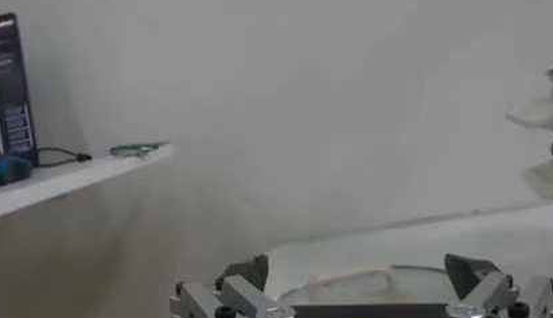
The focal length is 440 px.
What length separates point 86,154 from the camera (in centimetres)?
86.3

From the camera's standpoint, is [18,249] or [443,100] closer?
[443,100]

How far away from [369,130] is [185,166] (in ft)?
1.095

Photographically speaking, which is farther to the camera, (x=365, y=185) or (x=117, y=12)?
(x=117, y=12)

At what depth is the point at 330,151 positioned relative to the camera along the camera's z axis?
0.736 meters

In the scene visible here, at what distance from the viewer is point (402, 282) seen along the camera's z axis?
1.709 ft

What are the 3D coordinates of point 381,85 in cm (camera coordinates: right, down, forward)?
(16.9, -11.8, 69.4)

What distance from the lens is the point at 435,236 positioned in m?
0.636

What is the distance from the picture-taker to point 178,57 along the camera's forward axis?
2.569 ft

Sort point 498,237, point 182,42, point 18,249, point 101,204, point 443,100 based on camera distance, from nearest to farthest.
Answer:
1. point 498,237
2. point 443,100
3. point 182,42
4. point 101,204
5. point 18,249

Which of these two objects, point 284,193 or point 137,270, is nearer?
point 284,193

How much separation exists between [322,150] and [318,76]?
122 millimetres

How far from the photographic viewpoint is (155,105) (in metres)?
0.810

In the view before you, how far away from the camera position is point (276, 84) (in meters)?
0.743

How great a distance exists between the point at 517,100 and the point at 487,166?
0.367 ft

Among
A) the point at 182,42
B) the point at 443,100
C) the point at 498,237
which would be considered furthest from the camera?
the point at 182,42

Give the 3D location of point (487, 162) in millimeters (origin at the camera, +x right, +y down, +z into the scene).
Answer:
(337, 5, 667)

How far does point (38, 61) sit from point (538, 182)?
850mm

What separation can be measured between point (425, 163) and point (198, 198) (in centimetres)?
40.4

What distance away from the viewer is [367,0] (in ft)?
2.225

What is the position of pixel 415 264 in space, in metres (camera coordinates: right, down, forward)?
(0.182, 0.138, 0.561)

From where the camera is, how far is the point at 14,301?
0.970 m

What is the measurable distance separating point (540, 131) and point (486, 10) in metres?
0.204
